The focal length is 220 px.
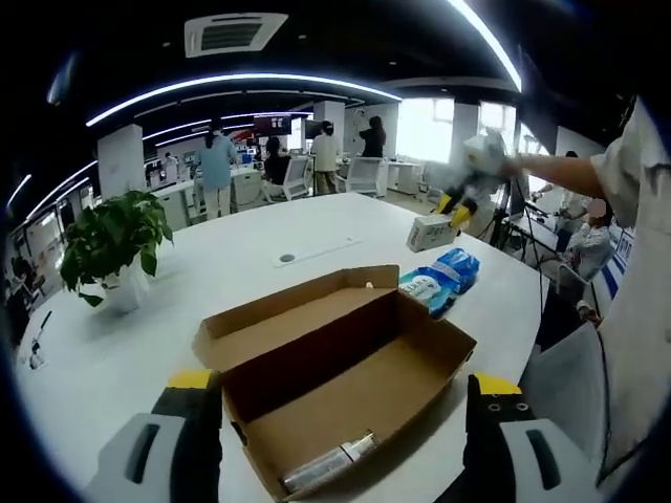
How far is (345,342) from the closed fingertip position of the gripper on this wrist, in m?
0.193

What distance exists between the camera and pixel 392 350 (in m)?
0.342

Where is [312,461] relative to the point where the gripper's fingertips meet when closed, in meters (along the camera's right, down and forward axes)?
(-0.033, 0.152, 0.048)

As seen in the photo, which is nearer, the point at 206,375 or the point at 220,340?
the point at 206,375

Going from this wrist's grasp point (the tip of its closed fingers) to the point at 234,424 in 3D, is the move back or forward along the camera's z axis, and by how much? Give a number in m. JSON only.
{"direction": "forward", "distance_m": 0.032}

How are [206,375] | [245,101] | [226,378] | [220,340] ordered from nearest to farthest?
[206,375], [226,378], [220,340], [245,101]

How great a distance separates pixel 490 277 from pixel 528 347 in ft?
0.874

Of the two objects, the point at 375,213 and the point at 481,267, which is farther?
the point at 375,213

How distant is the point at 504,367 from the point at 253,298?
52.1cm

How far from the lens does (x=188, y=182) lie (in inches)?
99.29

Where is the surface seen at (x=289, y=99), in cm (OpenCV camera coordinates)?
(-151.3, -469.8, 441.3)

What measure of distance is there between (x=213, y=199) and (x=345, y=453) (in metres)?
2.877

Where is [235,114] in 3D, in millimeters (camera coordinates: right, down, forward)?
(-3062, -4398, 4344)

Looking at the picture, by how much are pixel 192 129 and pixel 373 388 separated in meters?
7.239

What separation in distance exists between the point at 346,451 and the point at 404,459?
7.8cm

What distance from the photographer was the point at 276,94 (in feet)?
12.777

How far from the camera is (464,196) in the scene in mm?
360

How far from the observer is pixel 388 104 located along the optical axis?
14.484 ft

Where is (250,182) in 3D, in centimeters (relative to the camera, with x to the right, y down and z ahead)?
(-131.6, -124.5, 263.7)

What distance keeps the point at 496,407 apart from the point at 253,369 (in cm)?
24.0

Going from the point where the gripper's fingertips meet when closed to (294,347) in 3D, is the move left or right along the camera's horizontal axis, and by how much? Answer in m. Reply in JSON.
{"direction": "left", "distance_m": 0.061}

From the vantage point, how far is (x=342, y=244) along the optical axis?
26.49 inches

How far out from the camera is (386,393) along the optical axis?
0.905ft

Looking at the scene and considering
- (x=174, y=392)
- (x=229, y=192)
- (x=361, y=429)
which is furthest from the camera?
(x=229, y=192)

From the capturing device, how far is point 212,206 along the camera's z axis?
7.564 feet

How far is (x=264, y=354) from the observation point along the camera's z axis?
230 mm

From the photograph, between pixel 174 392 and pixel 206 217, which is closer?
pixel 174 392
